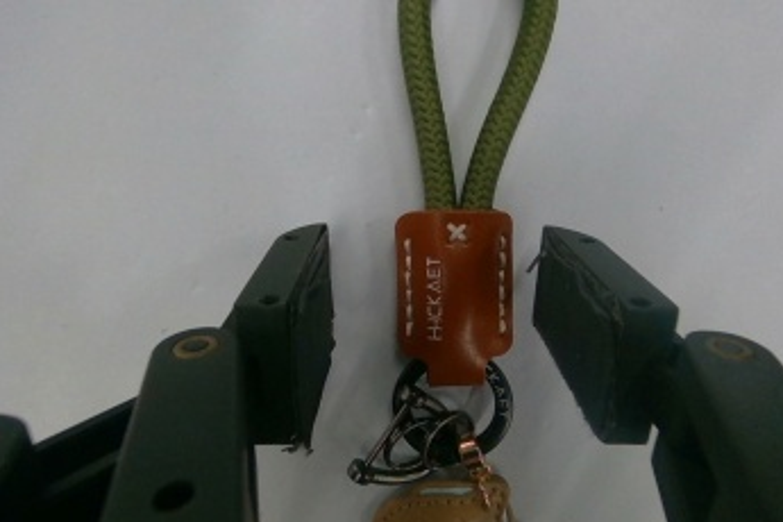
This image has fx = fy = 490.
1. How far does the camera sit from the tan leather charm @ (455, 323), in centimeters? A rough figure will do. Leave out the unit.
11
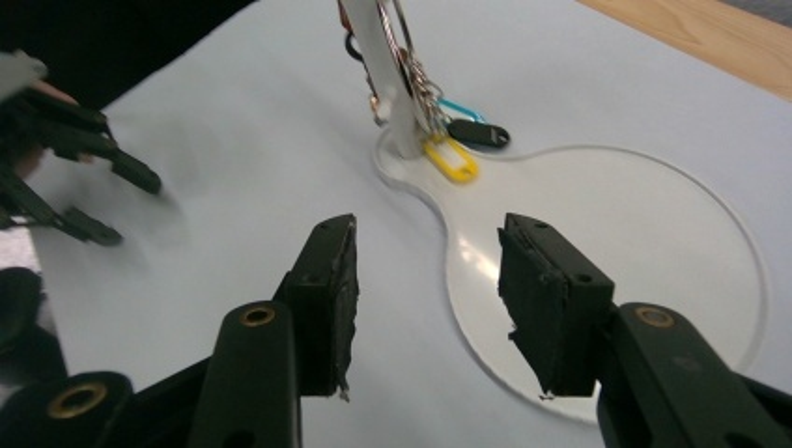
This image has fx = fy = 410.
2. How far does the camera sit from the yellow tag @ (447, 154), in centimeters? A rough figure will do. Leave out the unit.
29
